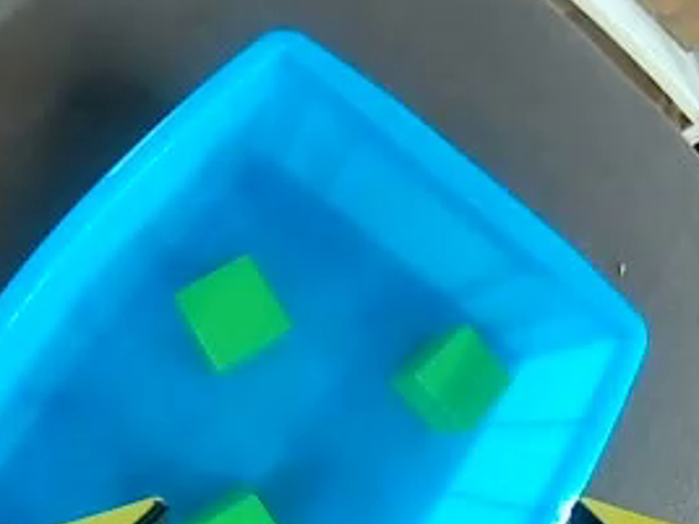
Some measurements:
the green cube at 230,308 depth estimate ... 17.3 cm
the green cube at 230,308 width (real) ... 2.8 cm
